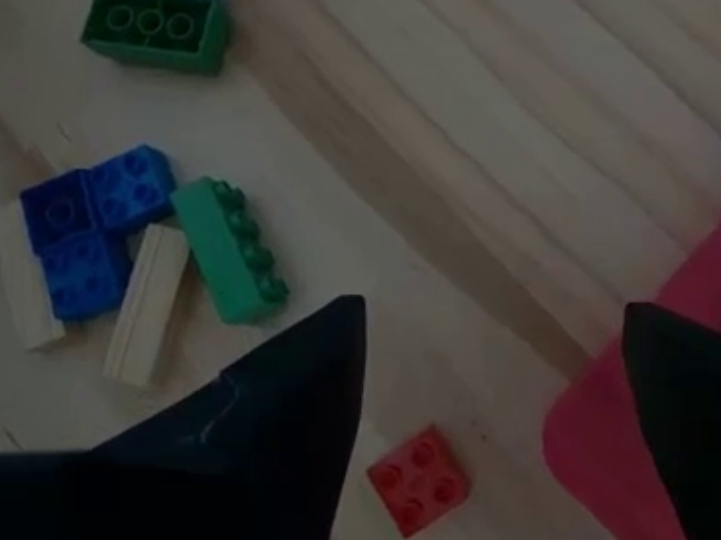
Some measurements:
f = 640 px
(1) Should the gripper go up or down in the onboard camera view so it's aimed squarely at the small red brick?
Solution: down
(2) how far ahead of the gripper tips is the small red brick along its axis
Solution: approx. 11.2 centimeters
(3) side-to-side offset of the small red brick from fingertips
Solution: left: 2.2 centimeters
